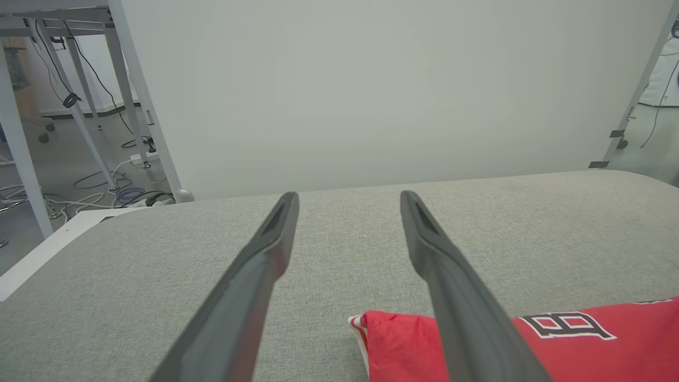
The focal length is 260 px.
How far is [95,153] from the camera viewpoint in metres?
1.136

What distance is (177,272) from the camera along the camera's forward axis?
11.37 inches

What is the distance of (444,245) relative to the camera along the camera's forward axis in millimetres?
78

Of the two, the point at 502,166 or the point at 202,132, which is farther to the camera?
the point at 502,166

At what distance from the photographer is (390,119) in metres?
0.628

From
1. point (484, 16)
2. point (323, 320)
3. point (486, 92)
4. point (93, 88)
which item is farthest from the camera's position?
point (93, 88)

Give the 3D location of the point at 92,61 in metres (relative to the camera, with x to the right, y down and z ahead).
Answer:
(-2.086, -1.021, 2.085)

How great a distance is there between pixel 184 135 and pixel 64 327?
48.3 centimetres

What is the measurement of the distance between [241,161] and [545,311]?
64.4 cm

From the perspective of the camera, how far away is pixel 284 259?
0.084 metres

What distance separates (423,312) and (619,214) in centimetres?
37.1

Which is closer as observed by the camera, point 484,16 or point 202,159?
point 484,16

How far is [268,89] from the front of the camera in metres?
0.581

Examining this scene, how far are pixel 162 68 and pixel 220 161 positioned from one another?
0.237m

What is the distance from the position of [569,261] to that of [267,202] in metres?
0.408

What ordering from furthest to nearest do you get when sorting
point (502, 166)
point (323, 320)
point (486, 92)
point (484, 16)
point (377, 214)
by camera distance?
point (502, 166)
point (486, 92)
point (484, 16)
point (377, 214)
point (323, 320)

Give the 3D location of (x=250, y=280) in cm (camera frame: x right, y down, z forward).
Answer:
(-2.3, 2.6, 6.8)

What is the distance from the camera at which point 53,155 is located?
168.4 cm

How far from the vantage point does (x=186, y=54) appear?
0.538 meters

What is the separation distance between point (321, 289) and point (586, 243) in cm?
32.7

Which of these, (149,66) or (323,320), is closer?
(323,320)

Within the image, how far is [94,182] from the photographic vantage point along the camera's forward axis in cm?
131.9

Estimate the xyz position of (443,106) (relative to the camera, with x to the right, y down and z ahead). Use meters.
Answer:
(0.249, -0.180, 0.616)
